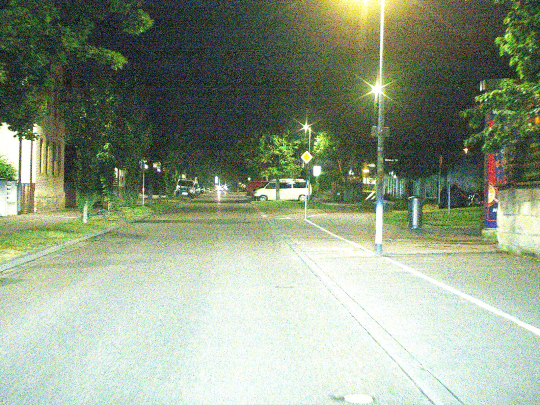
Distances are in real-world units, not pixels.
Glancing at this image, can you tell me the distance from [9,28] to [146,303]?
8.24 meters

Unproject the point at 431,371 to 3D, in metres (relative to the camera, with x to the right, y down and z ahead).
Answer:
(1.32, 1.38, 9.53)

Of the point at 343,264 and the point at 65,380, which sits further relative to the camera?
the point at 343,264

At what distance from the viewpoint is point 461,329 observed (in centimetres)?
1206

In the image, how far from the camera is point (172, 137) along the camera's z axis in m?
72.0

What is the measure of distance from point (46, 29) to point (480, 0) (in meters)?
7.98

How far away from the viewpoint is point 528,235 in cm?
2384

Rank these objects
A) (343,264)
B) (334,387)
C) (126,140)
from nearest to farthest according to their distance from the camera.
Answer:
1. (334,387)
2. (343,264)
3. (126,140)

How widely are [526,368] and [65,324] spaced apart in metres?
5.37

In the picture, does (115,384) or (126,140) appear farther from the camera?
(126,140)

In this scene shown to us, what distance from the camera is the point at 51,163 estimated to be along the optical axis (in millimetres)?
55318

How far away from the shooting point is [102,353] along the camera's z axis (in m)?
10.7

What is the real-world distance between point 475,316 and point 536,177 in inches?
432

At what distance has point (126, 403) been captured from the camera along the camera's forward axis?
8.24 meters

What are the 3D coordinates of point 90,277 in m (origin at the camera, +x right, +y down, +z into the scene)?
(-3.01, 1.25, 19.33)

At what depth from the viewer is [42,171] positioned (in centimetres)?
5333

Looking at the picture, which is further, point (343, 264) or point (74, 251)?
point (74, 251)

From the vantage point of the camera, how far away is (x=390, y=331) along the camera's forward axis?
39.3 feet

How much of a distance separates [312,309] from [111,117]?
25.4 m

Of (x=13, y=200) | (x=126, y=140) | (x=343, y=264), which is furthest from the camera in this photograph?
(x=13, y=200)

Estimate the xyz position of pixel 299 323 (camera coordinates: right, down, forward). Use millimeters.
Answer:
(336, 1359, 13102)

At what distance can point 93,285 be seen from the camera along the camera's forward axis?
1783 centimetres

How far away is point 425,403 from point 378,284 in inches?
369
